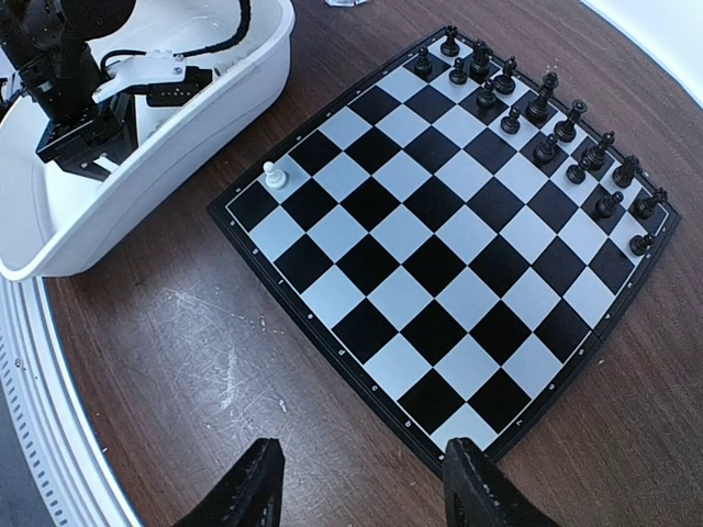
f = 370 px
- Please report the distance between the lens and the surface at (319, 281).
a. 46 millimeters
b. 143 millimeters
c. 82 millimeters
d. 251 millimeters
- d
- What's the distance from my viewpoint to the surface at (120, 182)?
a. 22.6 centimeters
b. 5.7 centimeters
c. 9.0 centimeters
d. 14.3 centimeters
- a
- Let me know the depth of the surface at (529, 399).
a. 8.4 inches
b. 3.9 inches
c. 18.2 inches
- a
